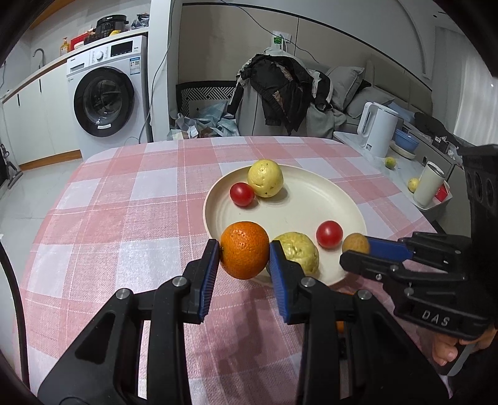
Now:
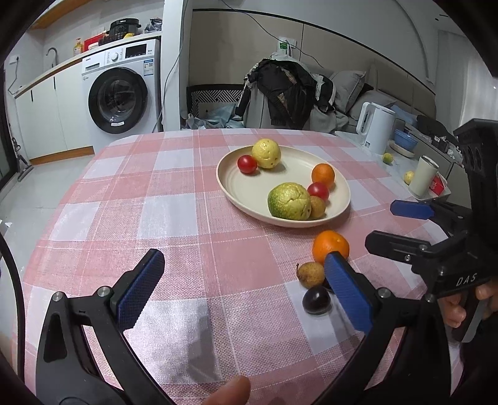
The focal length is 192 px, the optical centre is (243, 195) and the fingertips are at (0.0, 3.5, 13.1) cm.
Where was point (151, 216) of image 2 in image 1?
[128, 272]
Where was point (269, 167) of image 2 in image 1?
[269, 196]
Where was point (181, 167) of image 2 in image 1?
[163, 196]
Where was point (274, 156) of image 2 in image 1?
[274, 183]
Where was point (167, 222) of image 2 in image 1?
[147, 281]
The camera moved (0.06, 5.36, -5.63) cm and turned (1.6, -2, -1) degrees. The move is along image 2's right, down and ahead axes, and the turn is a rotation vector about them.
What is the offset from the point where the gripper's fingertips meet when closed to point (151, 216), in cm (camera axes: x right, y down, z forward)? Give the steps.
In image 1: (128, 272)
Lens distortion: too large to triangulate
Depth ≈ 21.6 cm
Right of the camera ≈ -11.4 cm
Down from the camera ≈ 2.7 cm
From the fingertips = (right, down, depth) - fingertips = (-11.4, 2.7, 21.6) - (0.0, 3.5, 13.1) = (-11.4, -0.8, 8.5) cm
Is that point where the fingertips would close? no
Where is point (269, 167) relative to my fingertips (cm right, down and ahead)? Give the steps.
In image 1: (269, 196)
Lens distortion: small
Without the rotation = (269, 196) rotated by (-1.6, 2, 1) degrees = (276, 202)
Parallax in y = 202 - 167 = 35 px
Pixels from centre = 202 - 195 = 7 px
Depth = (focal length · move down - pixels from centre · move ahead) / parallax = (192 · 5.36 - 7 · (-5.63)) / 35 = (1029.12 - (-39.41)) / 35 = 1068.53 / 35 = 30.5 cm
Right of the camera = (x - centre x) · depth / focal length = (269 - 243) · 30.5 / 192 = 4.1 cm
Down from the camera = (y - centre y) · depth / focal length = (167 - 195) · 30.5 / 192 = -4.4 cm
From the fingertips = (right, down, depth) - fingertips = (4.1, -4.4, 30.5) - (0.0, 3.5, 13.1) = (4.1, -7.9, 17.4) cm
Is that point where the fingertips would close? no
